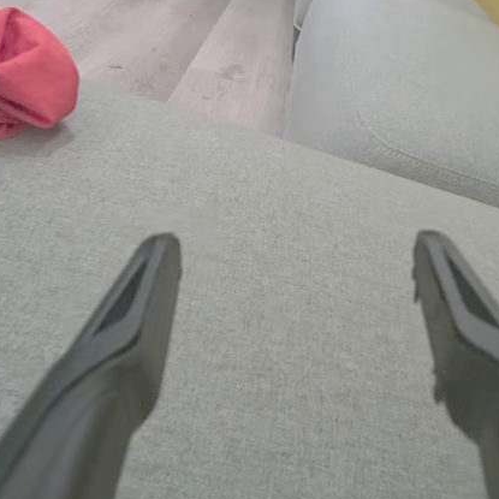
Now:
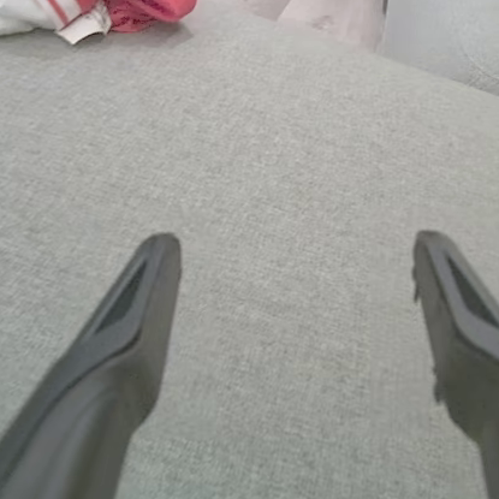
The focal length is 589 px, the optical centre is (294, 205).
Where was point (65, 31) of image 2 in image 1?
out of view
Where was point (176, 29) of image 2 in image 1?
[55, 131]
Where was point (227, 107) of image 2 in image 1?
[104, 225]
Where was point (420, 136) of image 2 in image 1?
[305, 239]
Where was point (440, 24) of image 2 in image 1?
[339, 89]
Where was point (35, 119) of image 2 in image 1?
out of view
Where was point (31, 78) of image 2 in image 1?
out of view
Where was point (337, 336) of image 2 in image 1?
[207, 494]
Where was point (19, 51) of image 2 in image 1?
out of view
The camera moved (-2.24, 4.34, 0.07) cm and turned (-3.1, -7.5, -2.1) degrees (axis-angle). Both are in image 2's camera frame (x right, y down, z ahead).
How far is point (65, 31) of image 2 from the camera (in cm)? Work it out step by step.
In image 1: out of view, so can't triangulate
Depth ≈ 33.2 cm
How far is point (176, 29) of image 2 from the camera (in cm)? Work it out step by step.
In image 1: (55, 131)
Lens distortion: small
With the camera's turn undone = (55, 131) rotated by (3.1, 7.5, 2.1) degrees = (142, 95)
Disparity in y = 95 - 29 = 66 px
Pixels from centre = 95 - 205 = -110 px
Depth = (focal length · move down - pixels from centre · move ahead) / disparity = (589 · 4.34 - (-110) · 0.07) / 66 = (2556.26 - (-7.7)) / 66 = 2563.96 / 66 = 38.8 cm
